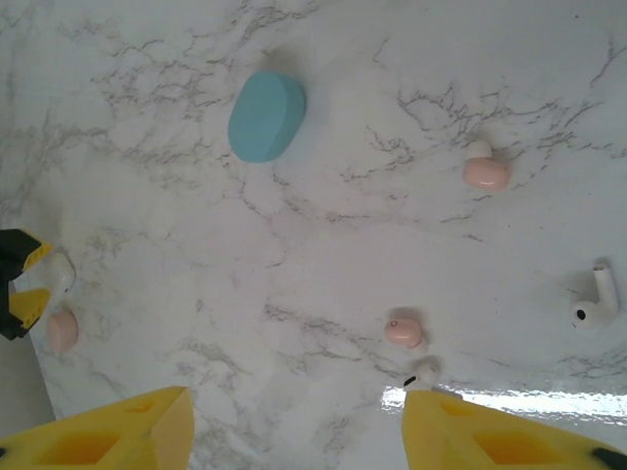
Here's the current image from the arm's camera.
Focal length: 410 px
**Question:** If a tool sits on the left side of the white stemmed earbud at pixel column 594, row 305 in the camera's view and pushes it sideways, will the white stemmed earbud at pixel column 594, row 305 move away from the gripper?
A) no
B) yes
**Answer:** B

**Question:** Looking through the wrist camera, on which side of the gripper would you find the white stemmed earbud at pixel column 594, row 305: left or right?
A) right
B) left
**Answer:** A

